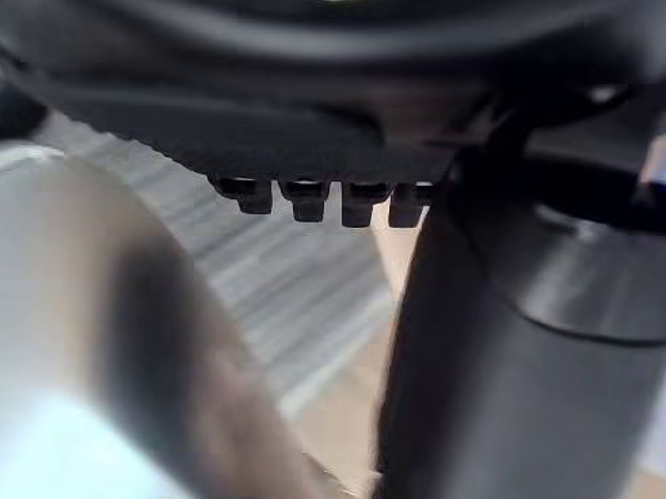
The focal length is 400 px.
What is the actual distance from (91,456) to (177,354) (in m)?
0.029

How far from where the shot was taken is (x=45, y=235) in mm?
111

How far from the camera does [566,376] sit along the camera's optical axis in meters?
0.038

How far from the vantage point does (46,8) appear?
4.1 cm

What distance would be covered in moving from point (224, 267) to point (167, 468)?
65.8 cm

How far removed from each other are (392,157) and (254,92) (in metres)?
0.026

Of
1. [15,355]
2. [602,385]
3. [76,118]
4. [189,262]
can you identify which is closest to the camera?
[602,385]

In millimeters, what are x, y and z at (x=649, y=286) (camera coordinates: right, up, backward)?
(29, -3, -36)

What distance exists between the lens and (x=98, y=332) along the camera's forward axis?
0.278ft

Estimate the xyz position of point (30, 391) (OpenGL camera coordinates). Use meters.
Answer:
(-0.055, -0.026, -0.072)

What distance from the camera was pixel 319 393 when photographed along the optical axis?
835mm

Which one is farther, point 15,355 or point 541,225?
point 15,355

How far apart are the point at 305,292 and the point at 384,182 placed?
0.745 m

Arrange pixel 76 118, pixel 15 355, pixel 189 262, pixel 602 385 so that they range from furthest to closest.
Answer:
pixel 189 262, pixel 15 355, pixel 76 118, pixel 602 385

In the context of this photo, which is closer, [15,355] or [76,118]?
[76,118]

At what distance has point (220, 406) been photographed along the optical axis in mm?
86

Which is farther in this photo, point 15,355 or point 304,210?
point 304,210

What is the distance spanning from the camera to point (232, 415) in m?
0.086

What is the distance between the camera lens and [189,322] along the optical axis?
10.4 cm

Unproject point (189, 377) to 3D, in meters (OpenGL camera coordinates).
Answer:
(-0.032, -0.028, -0.088)

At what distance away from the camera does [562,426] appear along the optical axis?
4.0 centimetres

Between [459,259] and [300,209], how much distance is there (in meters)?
0.109
